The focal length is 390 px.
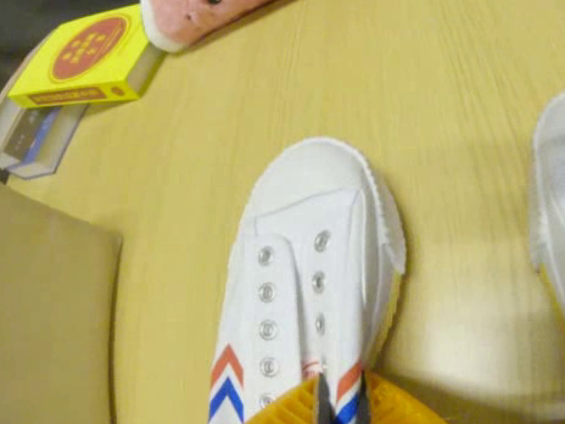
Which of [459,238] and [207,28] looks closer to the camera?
[459,238]

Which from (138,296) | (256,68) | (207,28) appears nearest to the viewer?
(138,296)

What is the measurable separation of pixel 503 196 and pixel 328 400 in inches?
5.09

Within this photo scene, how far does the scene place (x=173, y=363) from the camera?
23.5 cm

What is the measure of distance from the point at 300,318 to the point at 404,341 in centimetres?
5.2

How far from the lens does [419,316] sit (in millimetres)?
165

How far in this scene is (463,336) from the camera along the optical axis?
0.15 meters

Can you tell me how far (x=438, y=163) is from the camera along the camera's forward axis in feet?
0.63

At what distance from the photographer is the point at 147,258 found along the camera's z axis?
0.951ft

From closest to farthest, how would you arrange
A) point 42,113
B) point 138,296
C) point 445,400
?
point 445,400
point 138,296
point 42,113

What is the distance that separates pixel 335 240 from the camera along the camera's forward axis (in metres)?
0.16

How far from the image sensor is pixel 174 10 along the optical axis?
357 mm

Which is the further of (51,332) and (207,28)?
(207,28)

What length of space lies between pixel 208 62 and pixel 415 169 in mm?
280

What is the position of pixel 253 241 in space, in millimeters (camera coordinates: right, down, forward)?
(-14, 16, 189)

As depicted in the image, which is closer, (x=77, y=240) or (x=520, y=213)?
(x=520, y=213)

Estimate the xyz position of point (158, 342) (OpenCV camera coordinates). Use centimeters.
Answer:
(-8.9, 10.2, 24.9)

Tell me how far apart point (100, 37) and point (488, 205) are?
21.48 inches

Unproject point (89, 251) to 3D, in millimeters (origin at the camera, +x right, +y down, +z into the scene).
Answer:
(-158, 36, 289)

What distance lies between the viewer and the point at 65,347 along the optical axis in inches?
9.47

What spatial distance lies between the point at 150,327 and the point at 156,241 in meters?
0.07

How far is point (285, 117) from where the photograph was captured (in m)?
0.27

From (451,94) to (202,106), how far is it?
22.1cm
